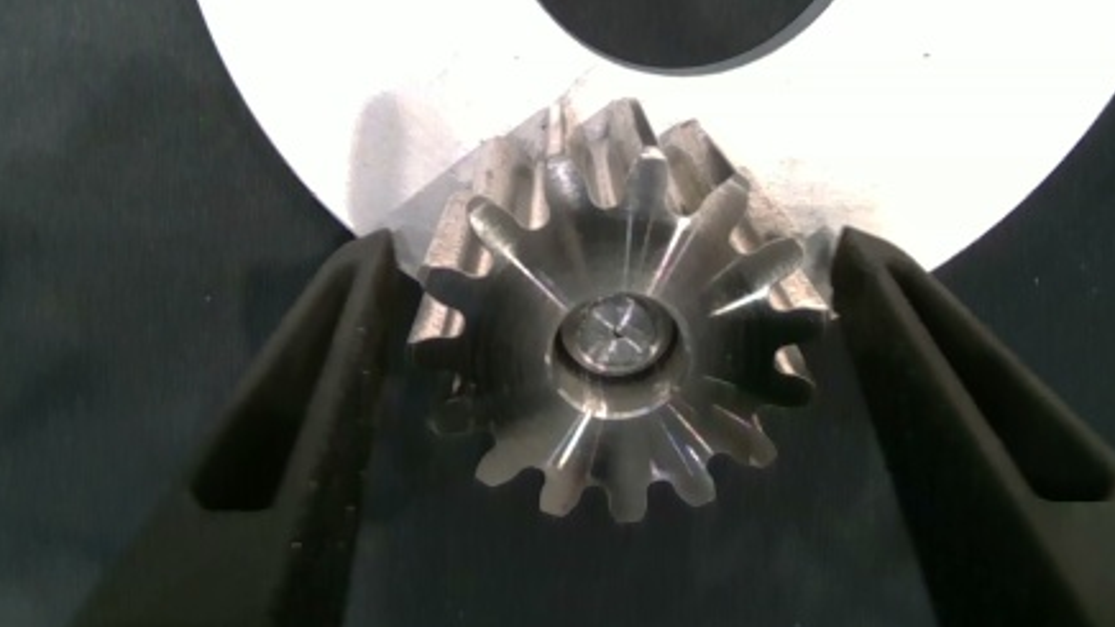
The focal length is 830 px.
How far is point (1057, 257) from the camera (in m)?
0.135
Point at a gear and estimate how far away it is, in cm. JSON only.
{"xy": [622, 351], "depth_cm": 10.7}
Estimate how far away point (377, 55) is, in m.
0.119
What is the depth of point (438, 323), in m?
0.102
